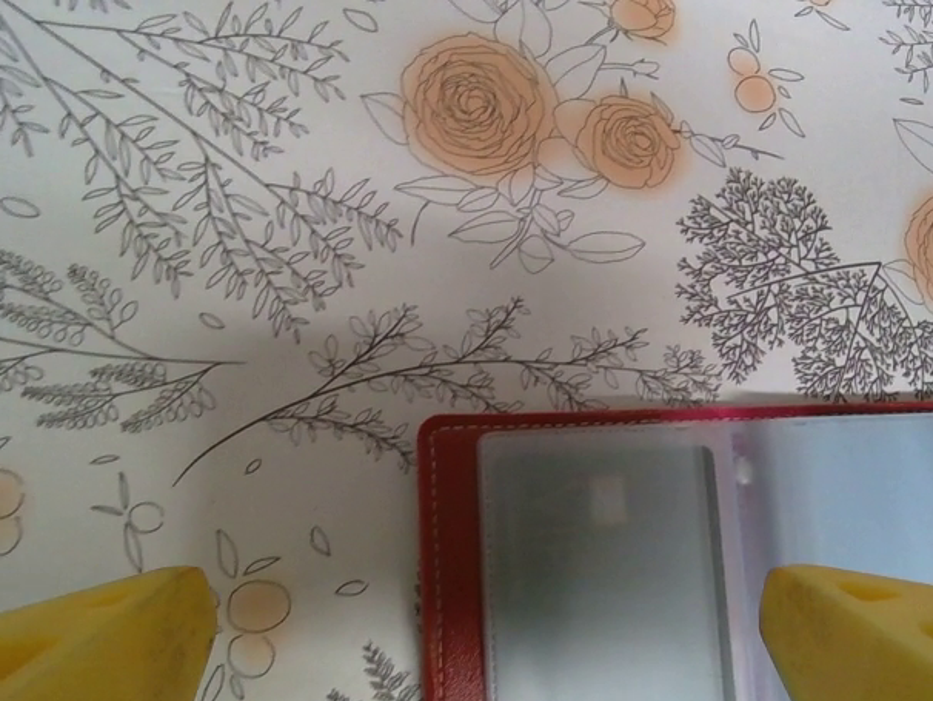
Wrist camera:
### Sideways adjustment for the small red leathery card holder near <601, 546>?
0.021 m to the right

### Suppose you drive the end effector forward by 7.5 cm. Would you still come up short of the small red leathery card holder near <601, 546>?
No

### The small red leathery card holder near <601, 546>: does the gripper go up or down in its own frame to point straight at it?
Down

